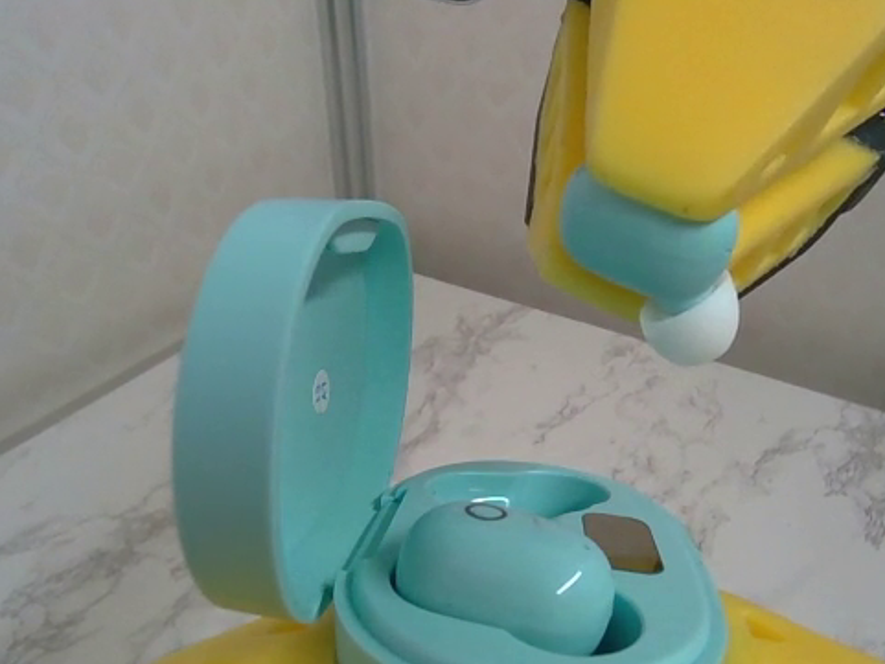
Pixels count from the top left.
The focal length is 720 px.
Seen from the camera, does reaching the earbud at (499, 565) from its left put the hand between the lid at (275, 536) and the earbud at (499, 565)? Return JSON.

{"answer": "yes"}

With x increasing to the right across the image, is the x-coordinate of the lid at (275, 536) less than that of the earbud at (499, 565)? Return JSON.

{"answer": "yes"}

